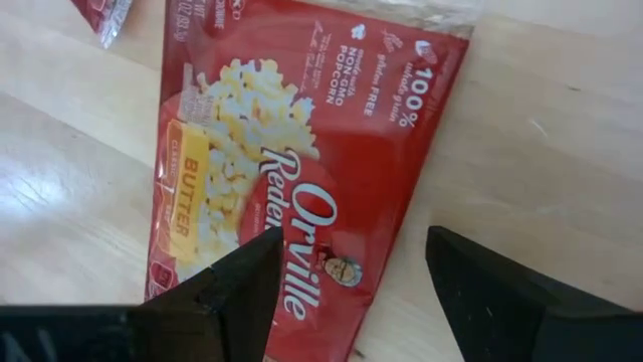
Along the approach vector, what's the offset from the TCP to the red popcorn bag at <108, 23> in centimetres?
6.1

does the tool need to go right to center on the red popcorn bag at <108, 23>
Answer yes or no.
no

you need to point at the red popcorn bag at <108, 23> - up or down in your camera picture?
up

